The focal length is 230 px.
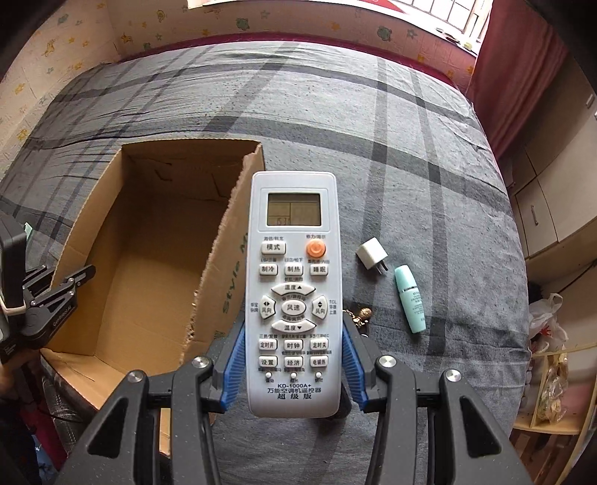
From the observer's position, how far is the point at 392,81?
47.2cm

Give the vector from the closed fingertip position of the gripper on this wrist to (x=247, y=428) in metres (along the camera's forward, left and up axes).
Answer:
(0.079, 0.054, -0.158)

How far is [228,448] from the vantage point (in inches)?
7.67

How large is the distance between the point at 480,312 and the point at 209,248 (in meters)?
0.410

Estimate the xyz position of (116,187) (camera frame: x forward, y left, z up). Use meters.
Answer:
(0.234, 0.244, 0.098)

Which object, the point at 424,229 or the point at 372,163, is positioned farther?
the point at 372,163

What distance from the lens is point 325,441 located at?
0.204m

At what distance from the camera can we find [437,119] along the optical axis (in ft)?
1.408

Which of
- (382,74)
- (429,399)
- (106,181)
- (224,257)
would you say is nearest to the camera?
(429,399)

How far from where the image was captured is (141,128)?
39.5cm

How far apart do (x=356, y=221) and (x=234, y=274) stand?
0.187 metres

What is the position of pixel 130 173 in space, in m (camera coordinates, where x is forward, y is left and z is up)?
(0.255, 0.239, 0.124)

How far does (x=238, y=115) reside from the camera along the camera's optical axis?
1.278 ft

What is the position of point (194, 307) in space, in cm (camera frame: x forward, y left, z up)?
(14.8, 7.0, -3.4)

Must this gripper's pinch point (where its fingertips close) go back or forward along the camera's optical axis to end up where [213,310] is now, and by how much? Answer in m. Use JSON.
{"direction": "forward", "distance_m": 0.042}

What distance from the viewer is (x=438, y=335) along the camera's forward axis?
9.91 inches

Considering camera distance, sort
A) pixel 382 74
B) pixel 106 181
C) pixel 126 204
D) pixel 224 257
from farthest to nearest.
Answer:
1. pixel 382 74
2. pixel 126 204
3. pixel 106 181
4. pixel 224 257

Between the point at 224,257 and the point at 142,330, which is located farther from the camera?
the point at 142,330

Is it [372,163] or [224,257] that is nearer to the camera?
[224,257]

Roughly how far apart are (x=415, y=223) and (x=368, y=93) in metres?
0.380

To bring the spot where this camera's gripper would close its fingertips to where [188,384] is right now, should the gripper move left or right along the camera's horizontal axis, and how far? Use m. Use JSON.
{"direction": "left", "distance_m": 0.037}

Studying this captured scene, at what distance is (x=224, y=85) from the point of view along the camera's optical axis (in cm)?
44.1

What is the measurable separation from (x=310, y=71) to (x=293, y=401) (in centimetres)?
68.2

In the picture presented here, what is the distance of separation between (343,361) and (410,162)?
397mm

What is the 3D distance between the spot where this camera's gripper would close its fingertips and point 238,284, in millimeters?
116

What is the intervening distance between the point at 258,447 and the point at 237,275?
205 millimetres

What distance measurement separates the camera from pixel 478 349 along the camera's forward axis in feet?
0.783
